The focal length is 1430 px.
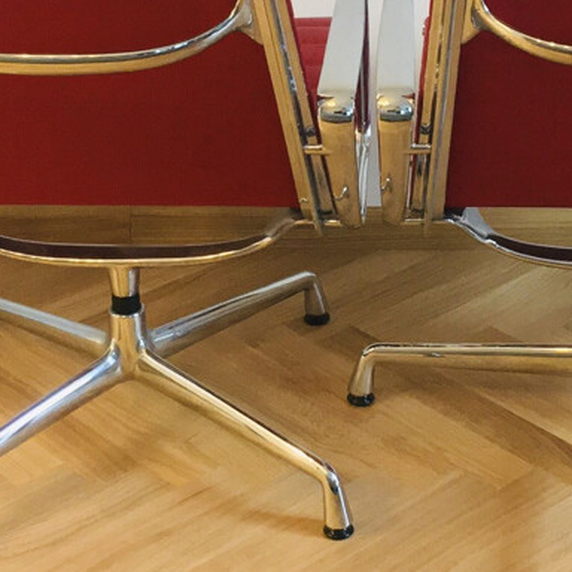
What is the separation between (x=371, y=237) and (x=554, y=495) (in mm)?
859

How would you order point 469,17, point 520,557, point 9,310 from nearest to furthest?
point 469,17, point 520,557, point 9,310

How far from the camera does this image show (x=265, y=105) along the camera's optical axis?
1.66m

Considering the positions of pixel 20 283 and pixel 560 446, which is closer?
pixel 560 446

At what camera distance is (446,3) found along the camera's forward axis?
60.6 inches

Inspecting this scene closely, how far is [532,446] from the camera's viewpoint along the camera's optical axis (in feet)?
6.82

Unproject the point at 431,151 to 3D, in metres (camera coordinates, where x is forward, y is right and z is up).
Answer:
(1.66, 0.17, 0.16)

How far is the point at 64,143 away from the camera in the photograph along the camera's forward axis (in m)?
1.71

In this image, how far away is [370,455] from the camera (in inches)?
81.9

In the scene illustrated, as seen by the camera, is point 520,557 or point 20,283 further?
point 20,283

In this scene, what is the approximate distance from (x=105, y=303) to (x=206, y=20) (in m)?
1.06

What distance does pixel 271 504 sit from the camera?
1980 millimetres

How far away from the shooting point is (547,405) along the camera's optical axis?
7.13 ft

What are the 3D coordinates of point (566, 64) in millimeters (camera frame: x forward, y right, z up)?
(1566, 312, 246)

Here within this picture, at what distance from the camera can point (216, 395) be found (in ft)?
6.70

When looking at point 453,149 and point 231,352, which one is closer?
point 453,149

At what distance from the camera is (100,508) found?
6.52ft

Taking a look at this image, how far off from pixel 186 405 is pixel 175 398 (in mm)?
41

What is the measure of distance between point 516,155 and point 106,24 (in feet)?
1.64

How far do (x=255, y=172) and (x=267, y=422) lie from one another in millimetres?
483

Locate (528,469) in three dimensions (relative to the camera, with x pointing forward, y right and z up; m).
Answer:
(2.03, 0.34, -0.26)

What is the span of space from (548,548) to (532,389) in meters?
0.40

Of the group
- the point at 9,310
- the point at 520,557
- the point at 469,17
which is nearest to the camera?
the point at 469,17
